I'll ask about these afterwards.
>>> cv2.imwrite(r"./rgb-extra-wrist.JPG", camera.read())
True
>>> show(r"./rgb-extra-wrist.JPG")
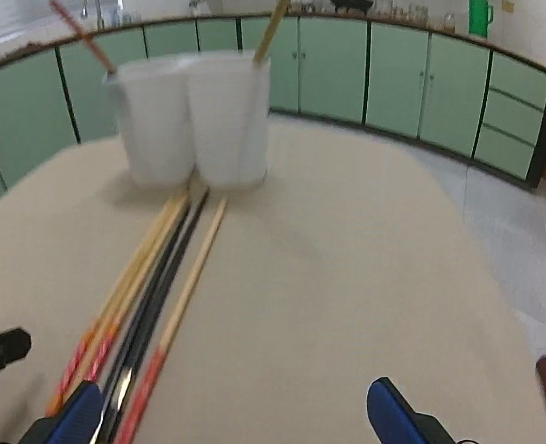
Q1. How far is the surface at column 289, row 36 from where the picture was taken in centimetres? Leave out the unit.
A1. 201.0

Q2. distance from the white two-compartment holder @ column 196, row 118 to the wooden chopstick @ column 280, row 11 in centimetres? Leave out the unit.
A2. 12.2

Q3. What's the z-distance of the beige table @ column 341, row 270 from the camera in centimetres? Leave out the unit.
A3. 22.0

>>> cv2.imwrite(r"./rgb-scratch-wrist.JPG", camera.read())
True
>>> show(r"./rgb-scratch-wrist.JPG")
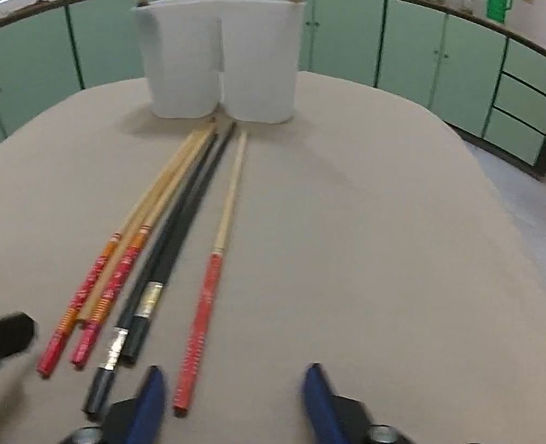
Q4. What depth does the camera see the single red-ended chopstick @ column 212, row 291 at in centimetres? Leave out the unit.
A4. 14.7

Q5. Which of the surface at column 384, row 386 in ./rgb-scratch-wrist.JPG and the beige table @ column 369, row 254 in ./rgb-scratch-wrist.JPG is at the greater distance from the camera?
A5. beige table @ column 369, row 254 in ./rgb-scratch-wrist.JPG

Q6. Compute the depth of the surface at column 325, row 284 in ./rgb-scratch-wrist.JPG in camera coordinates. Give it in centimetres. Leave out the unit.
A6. 15.7

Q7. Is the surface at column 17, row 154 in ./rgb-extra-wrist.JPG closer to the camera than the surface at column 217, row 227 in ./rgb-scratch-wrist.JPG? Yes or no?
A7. No.

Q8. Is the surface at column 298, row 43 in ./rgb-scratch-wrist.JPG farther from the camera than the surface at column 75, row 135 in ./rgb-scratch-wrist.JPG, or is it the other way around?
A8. surface at column 75, row 135 in ./rgb-scratch-wrist.JPG

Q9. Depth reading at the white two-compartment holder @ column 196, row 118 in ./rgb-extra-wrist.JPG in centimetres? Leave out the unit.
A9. 28.0

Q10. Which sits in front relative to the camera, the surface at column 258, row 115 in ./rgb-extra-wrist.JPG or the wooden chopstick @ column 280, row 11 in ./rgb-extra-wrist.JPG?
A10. wooden chopstick @ column 280, row 11 in ./rgb-extra-wrist.JPG

